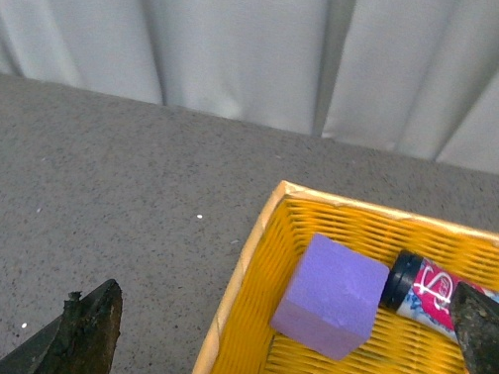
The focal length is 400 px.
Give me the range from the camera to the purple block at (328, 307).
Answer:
About 0.25 m.
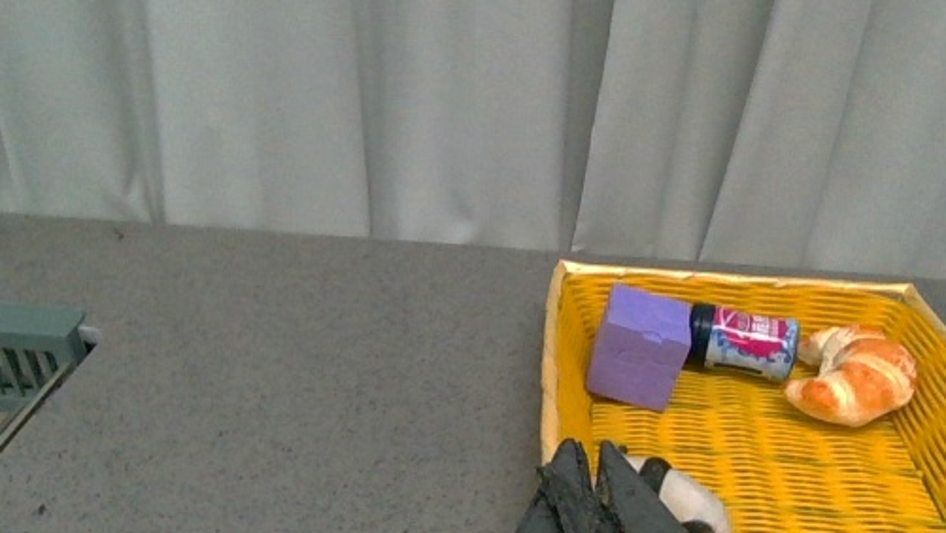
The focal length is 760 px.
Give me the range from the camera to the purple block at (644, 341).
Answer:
About 0.51 m.
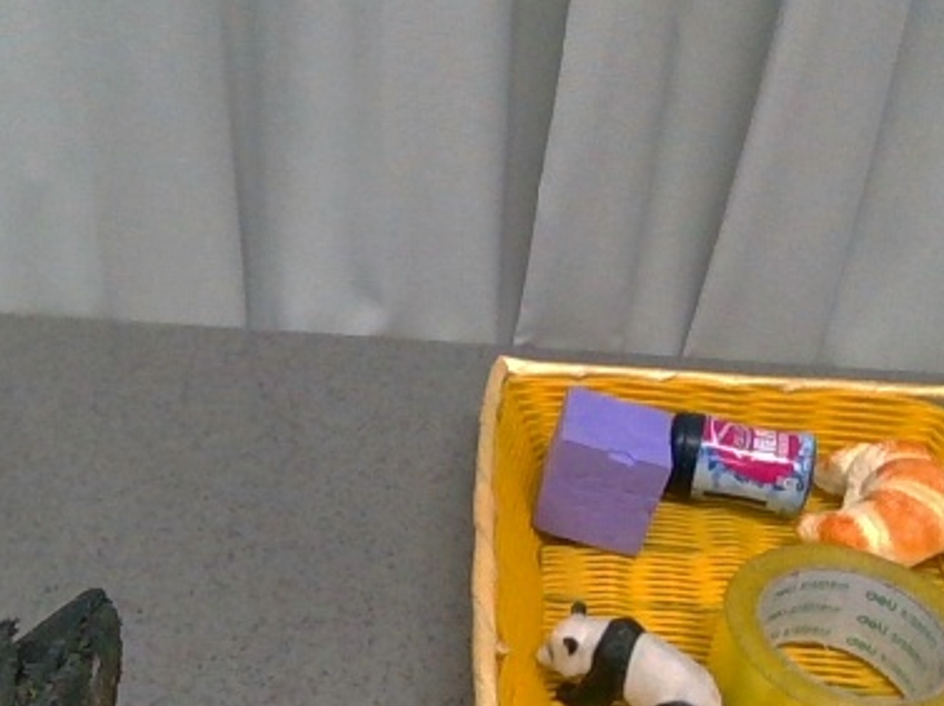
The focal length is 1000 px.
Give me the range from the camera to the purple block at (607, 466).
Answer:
About 0.51 m.
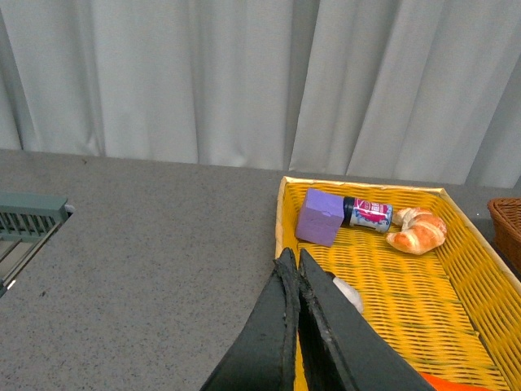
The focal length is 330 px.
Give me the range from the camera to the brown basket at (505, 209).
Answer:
About 0.55 m.
